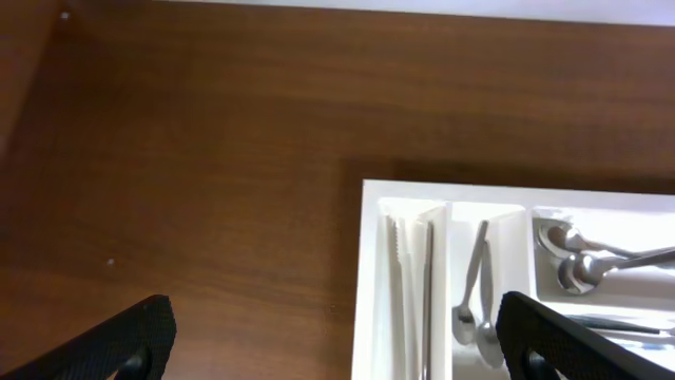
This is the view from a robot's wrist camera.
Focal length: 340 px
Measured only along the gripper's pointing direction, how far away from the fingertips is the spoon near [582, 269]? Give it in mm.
222 mm
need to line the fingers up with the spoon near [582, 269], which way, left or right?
right
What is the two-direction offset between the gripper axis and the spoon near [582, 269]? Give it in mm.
right 264 mm / down 166 mm
